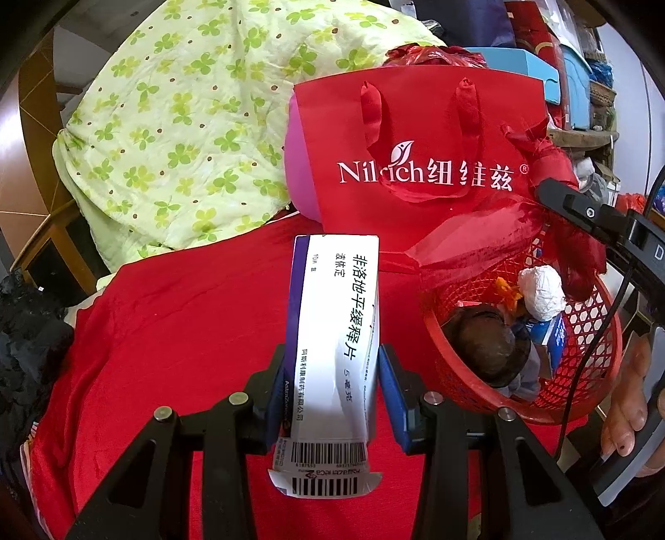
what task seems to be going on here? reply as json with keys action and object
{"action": "grasping", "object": "medicine box"}

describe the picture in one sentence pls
A black two-jaw gripper is at a white medicine box over a red cloth, with a red Nilrich bag, a red plastic basket of odds and ends, and a green leaf-print fabric behind it.

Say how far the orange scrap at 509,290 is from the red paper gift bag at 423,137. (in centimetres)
22.5 centimetres.

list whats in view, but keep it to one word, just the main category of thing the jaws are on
Medicine

